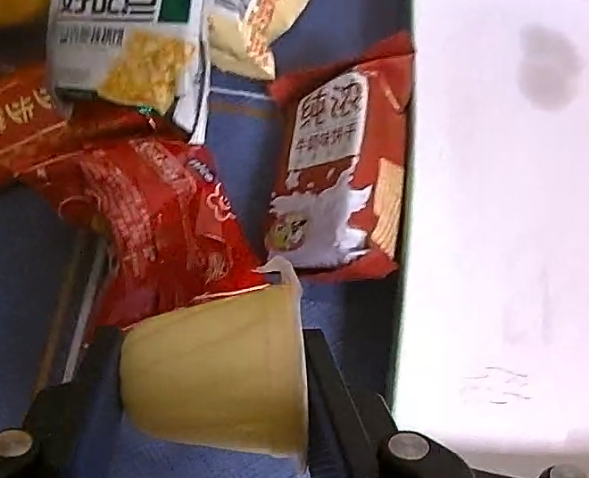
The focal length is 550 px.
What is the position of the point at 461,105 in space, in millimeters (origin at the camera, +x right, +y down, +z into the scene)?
(71, -54, 218)

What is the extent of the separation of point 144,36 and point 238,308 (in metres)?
0.117

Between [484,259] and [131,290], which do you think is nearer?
[131,290]

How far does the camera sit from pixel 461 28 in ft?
0.751

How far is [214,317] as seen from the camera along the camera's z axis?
10.4cm

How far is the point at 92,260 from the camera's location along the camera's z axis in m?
0.198

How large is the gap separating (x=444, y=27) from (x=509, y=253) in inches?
4.10

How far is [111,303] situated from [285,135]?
0.088 metres

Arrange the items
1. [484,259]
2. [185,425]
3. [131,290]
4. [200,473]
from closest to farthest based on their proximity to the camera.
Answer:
[185,425]
[131,290]
[200,473]
[484,259]

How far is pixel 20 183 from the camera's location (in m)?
0.207

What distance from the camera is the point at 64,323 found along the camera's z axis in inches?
7.53

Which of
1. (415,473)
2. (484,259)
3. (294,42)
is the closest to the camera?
(415,473)

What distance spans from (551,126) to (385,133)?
91mm

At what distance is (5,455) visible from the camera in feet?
0.229

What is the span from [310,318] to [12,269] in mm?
117

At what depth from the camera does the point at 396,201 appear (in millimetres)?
178

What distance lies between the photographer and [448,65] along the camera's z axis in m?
0.223

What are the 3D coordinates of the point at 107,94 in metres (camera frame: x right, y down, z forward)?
(-0.065, -0.051, 0.181)

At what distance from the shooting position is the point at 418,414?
185mm

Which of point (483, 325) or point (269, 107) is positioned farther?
point (269, 107)

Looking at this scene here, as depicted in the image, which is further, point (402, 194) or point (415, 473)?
point (402, 194)

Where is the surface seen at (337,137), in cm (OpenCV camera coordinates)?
(1.5, -3.3, 17.8)

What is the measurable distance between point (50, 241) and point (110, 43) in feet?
0.265
